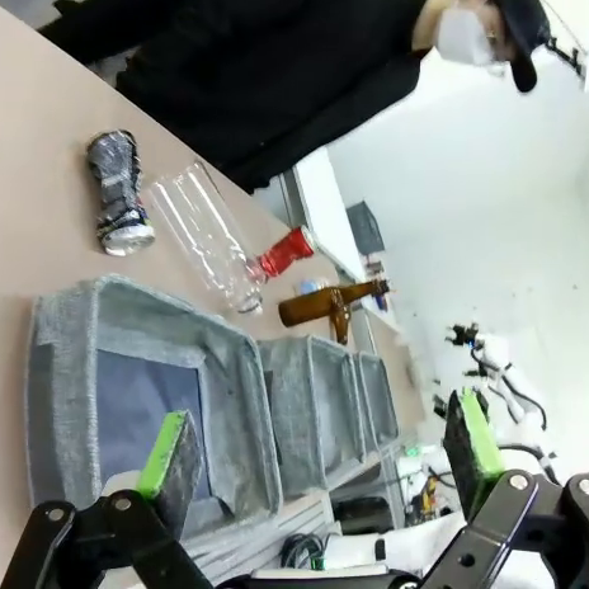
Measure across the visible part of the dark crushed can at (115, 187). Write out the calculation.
Physical span ~ 13.4 cm
Edge pixels: (104, 132), (129, 253)
Span in pixels = sqrt((129 - 104)**2 + (253 - 132)**2) = 124 px
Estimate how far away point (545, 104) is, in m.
2.283
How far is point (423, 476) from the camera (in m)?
1.903
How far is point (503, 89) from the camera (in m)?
2.212
